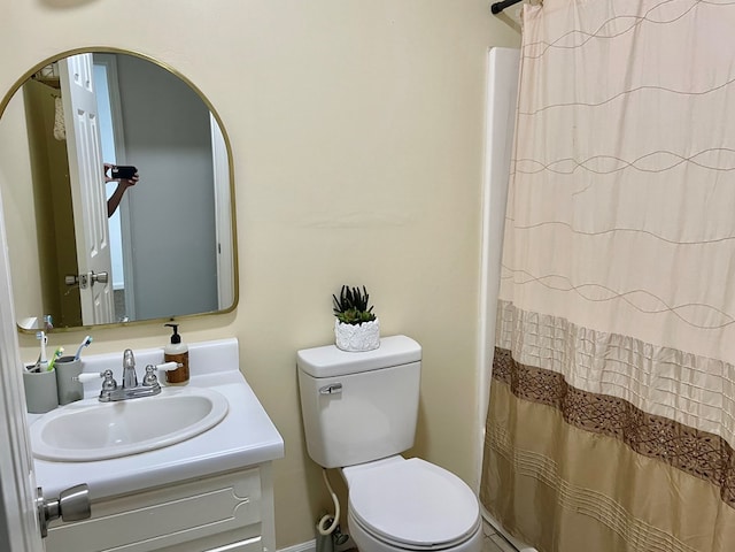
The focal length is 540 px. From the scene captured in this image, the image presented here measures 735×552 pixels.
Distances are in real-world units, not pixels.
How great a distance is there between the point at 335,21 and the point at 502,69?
637 mm

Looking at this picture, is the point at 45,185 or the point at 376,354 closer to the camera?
the point at 45,185

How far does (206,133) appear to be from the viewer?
1.60 meters

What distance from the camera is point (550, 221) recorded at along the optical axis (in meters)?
1.79

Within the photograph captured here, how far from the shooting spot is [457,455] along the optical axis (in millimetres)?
2217

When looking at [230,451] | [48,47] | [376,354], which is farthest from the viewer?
[376,354]

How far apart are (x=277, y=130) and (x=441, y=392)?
1.15m

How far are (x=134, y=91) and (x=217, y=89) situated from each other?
226mm

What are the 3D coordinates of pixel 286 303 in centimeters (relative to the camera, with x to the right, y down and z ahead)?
(-27, 9, 179)

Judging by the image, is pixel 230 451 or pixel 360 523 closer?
pixel 230 451

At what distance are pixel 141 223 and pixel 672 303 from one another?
4.82 ft

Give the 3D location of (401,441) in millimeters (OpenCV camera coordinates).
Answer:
(117, 567, 1871)

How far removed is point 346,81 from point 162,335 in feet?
3.22

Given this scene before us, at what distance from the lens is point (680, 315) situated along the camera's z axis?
1.39 metres

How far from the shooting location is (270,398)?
1823mm

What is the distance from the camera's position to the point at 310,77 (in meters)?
1.70

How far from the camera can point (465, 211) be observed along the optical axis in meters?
2.03

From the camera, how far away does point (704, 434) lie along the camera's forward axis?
4.45 feet

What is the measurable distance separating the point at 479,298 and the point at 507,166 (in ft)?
1.68

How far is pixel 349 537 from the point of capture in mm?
2012

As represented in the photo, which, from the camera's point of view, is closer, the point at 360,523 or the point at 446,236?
the point at 360,523

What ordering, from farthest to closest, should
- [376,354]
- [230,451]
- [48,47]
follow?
[376,354] → [48,47] → [230,451]

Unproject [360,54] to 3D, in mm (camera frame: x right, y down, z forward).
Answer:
(-24, -715, 1760)
